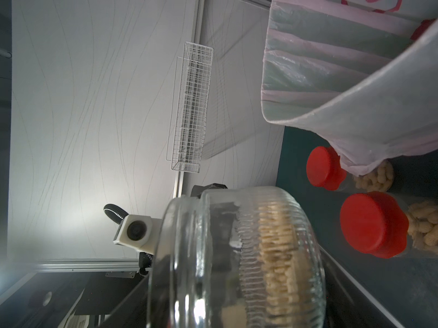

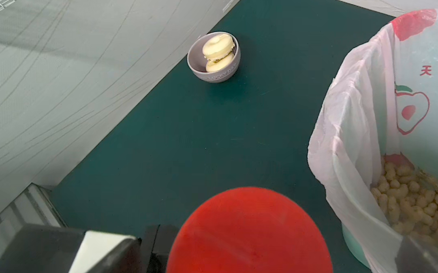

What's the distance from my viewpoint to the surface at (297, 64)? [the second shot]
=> It's about 58.2 centimetres away.
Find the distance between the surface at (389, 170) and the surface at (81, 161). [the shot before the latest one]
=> Around 91.6 centimetres.
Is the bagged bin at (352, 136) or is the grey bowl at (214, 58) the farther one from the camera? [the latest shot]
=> The grey bowl is further.
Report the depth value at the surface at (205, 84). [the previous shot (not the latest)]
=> Around 73.5 centimetres.
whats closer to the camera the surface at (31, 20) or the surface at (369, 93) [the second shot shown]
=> The surface at (369, 93), it seems.
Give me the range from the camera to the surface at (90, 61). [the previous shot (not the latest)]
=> Close to 68.8 centimetres.
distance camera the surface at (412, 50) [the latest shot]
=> The depth is 24.5 centimetres.
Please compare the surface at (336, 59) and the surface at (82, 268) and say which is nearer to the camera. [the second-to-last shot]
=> The surface at (336, 59).
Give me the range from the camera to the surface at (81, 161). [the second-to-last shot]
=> Approximately 74.8 centimetres.
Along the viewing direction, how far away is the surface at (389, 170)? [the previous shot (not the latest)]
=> The depth is 27.7 centimetres.
